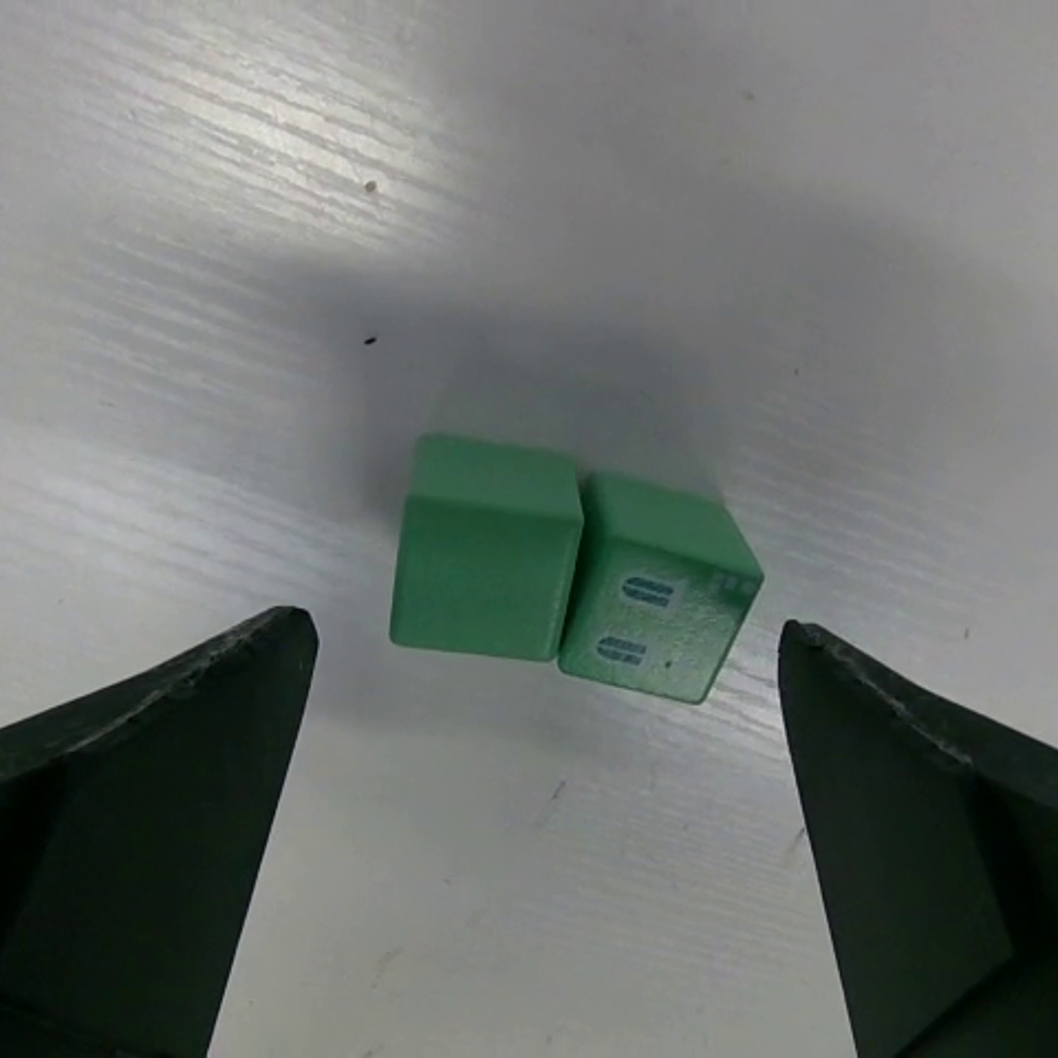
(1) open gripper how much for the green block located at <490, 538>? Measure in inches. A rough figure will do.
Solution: ~1 in
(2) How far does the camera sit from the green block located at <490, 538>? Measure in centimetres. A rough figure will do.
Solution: ~14 cm
